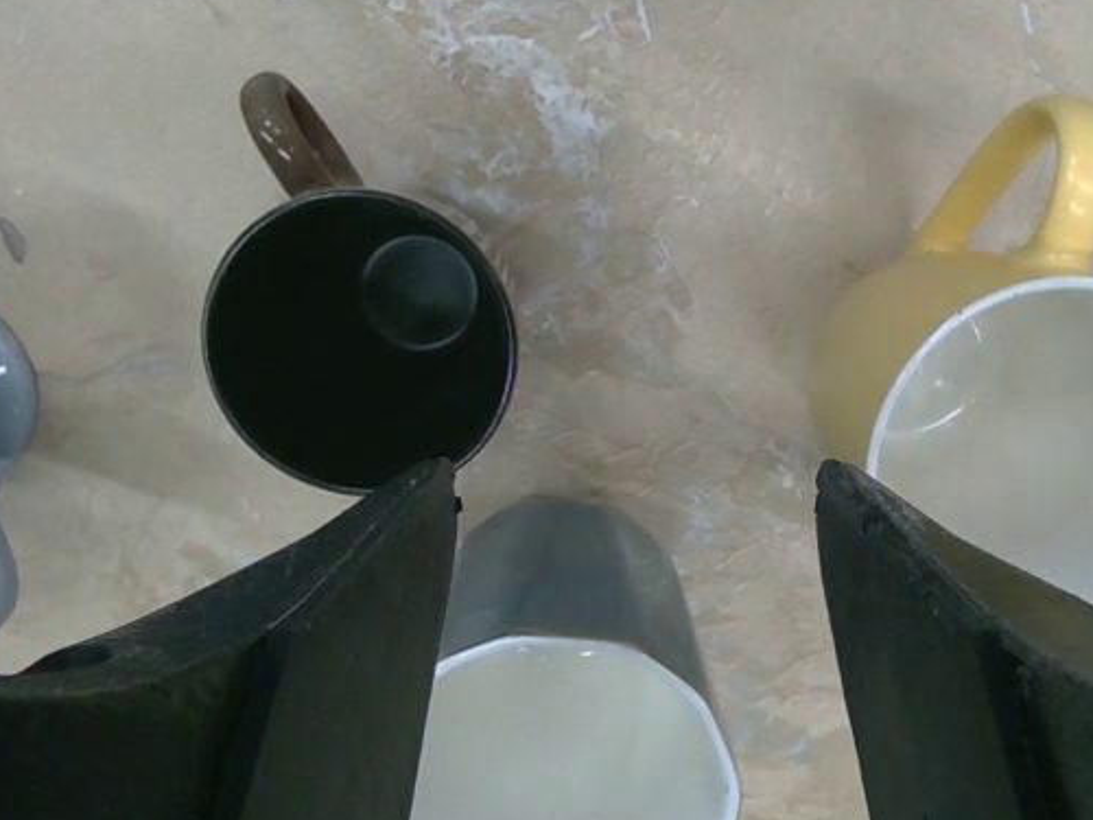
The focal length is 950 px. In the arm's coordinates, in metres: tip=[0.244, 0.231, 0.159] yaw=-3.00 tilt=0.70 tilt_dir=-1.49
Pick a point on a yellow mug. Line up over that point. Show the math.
Yellow mug: at (1021, 394)
Where the gripper would land: (611, 397)
Gap right in the image ~ 0.119 m
Gap up in the image ~ 0.003 m
Image right, in the arm's axes = (cos(yaw), sin(yaw)) = (cos(-3.00), sin(-3.00)) = (-0.990, -0.141)
Image up, in the arm's axes = (-sin(yaw), cos(yaw)) = (0.141, -0.990)
Move = gap right * image right + gap up * image up = 0.119 * (-0.990, -0.141) + 0.003 * (0.141, -0.990) = (-0.117, -0.020) m
Goal = tip + move = (0.244, 0.231) + (-0.117, -0.020) = (0.127, 0.211) m
Distance to move = sqrt((-0.117)**2 + (-0.020)**2) = 0.119 m
Already lined up (within 0.02 m)? 0.119 >= 0.02, so no
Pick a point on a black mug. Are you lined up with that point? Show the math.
Black mug: at (357, 324)
Where the gripper would land: (611, 397)
Gap right in the image ~ -0.074 m
Gap up in the image ~ 0.024 m
Image right, in the arm's axes = (cos(yaw), sin(yaw)) = (cos(-3.00), sin(-3.00)) = (-0.990, -0.141)
Image up, in the arm's axes = (-sin(yaw), cos(yaw)) = (0.141, -0.990)
Move = gap right * image right + gap up * image up = -0.074 * (-0.990, -0.141) + 0.024 * (0.141, -0.990) = (0.077, -0.013) m
Goal = tip + move = (0.244, 0.231) + (0.077, -0.013) = (0.321, 0.218) m
Distance to move = sqrt(0.077**2 + (-0.013)**2) = 0.078 m
Lined up (within 0.02 m)? 0.078 >= 0.02, so no
